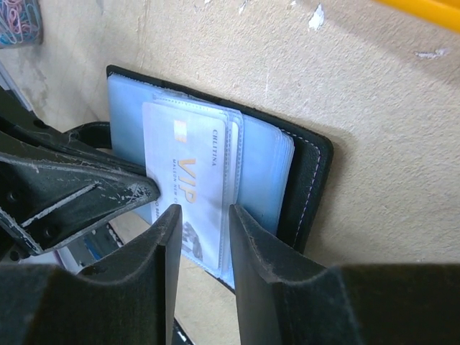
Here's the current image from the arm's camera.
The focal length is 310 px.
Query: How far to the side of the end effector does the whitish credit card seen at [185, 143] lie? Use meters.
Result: left: 0.011m
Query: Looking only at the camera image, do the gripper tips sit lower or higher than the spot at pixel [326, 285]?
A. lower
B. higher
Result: B. higher
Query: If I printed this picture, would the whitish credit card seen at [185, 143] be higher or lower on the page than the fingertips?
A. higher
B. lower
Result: A. higher
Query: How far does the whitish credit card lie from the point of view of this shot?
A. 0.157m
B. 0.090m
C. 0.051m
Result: A. 0.157m
